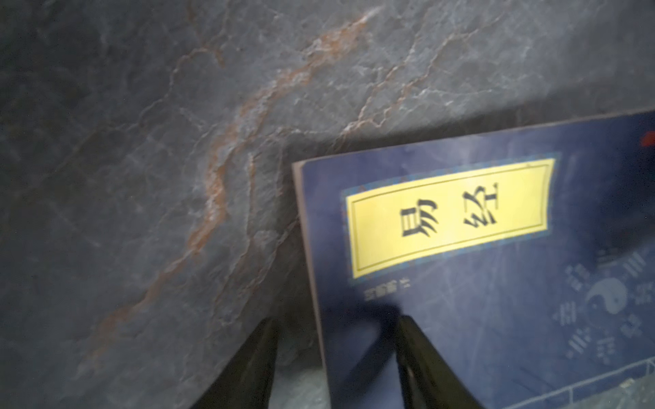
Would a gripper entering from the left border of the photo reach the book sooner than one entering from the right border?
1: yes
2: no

2

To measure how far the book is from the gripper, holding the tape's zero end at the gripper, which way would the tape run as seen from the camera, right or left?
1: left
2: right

2

